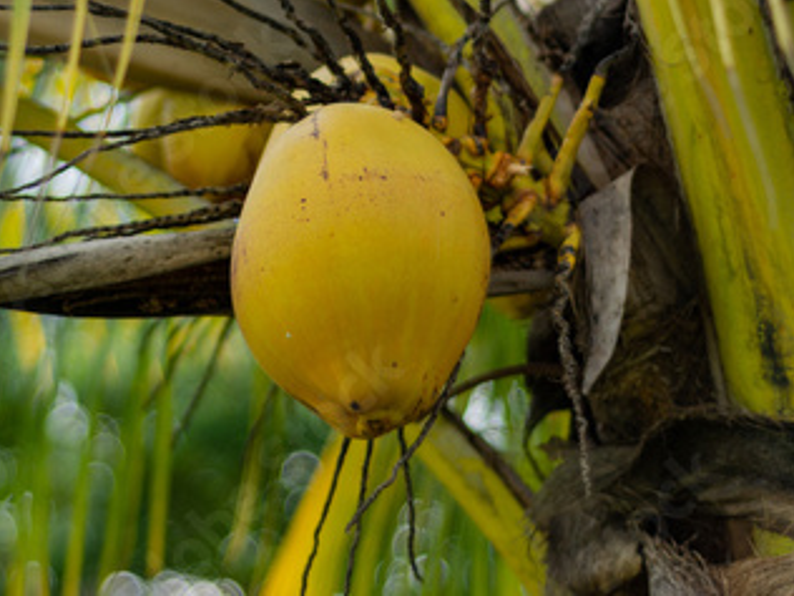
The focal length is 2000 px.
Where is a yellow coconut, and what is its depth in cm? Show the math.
Pixel: (360, 267)
Opposite edges: (355, 104), (365, 436)
Size in pixels = √((365 − 355)² + (436 − 104)²) = 332 px
Physical size ≈ 21.5 cm
Depth = focal length × physical size / size in pixels = 2000 × 21.5 / 332 = 129.5 cm
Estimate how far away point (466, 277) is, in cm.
130.4
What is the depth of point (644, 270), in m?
1.481
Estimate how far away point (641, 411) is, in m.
1.552
